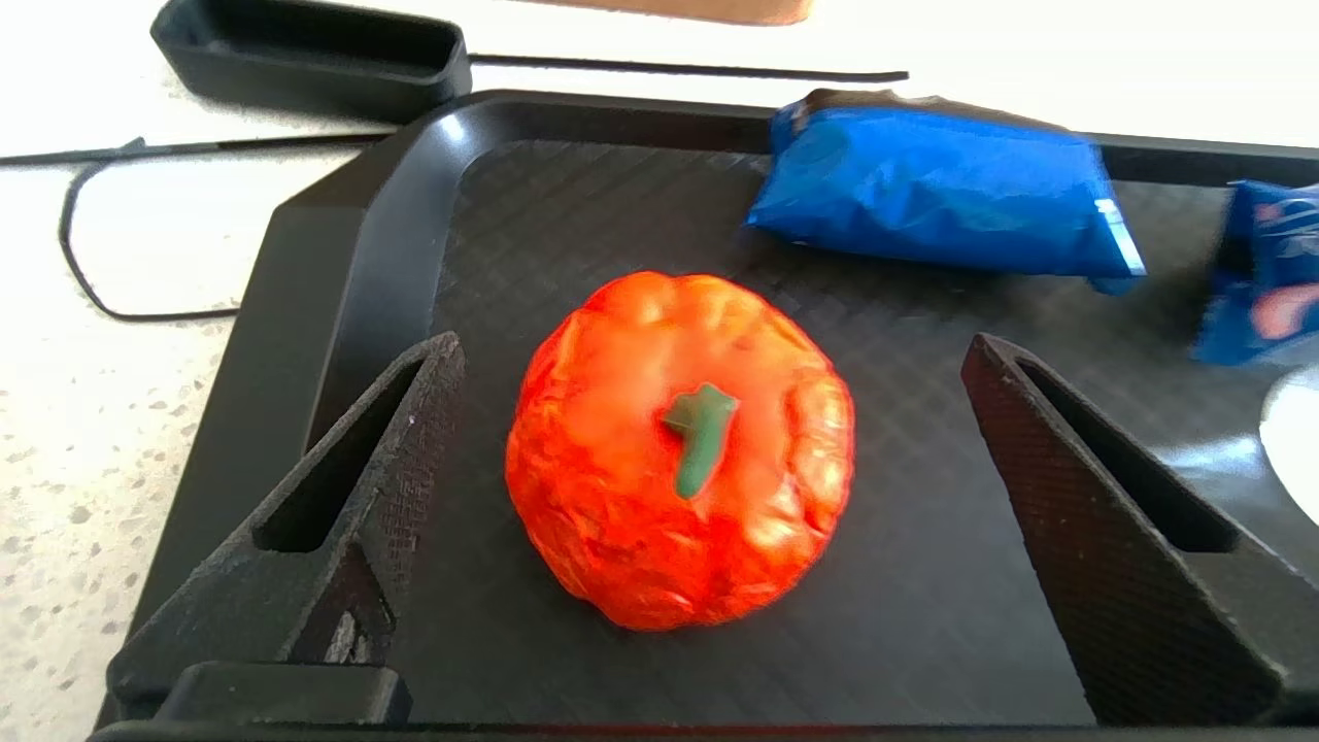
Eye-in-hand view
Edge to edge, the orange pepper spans 74 mm.
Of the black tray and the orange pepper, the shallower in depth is the orange pepper.
